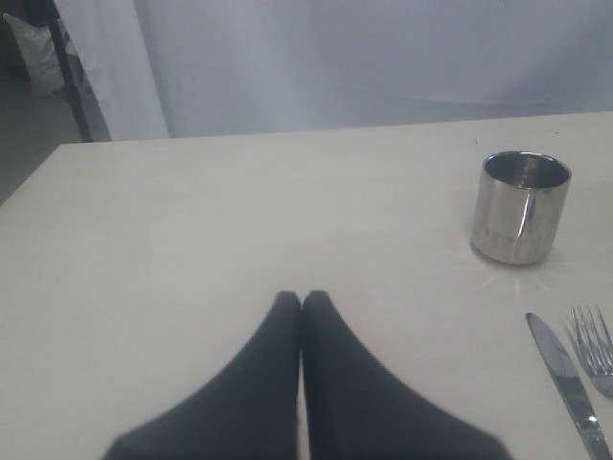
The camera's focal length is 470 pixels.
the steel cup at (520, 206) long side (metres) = 0.10
